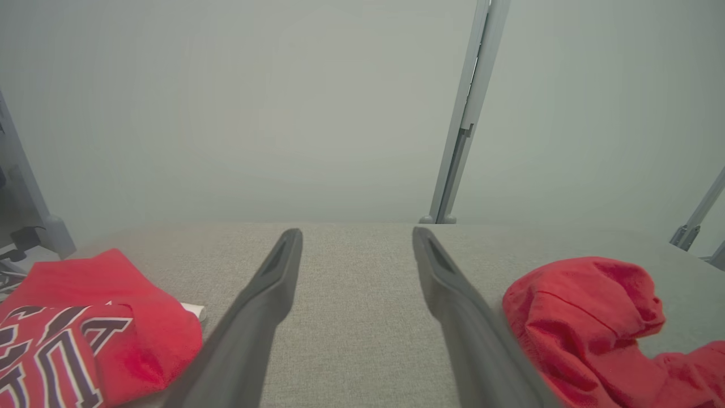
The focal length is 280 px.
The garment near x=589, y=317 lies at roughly 194 mm from the camera.
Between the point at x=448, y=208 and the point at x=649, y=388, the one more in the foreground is the point at x=649, y=388.
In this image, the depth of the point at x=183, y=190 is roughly 658 mm.
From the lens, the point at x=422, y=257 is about 94 mm away.
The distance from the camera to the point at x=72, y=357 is 166 mm.
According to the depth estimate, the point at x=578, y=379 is 185 mm from the camera.
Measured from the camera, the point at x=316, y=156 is 675 mm away.
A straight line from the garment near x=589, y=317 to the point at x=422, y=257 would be 185 mm long.
